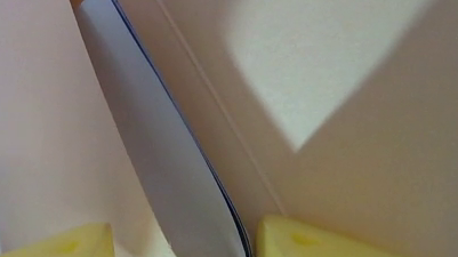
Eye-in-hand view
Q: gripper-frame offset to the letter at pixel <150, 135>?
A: 0.007 m to the left, 0.016 m up, 0.016 m forward
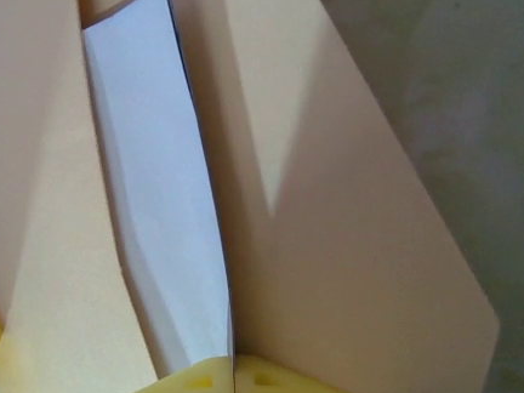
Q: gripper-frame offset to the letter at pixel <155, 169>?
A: 0.015 m to the left, 0.037 m up, 0.017 m forward
